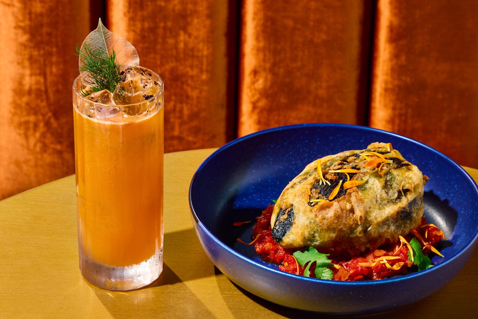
The true width of the dill sprig garnish located at [98, 69] is 33 mm.
The real-world length of the fried battered pastry located at [351, 202] comes to approximately 127 mm.
Measured end to end, the glass rim located at [121, 105] is approximately 63 mm.
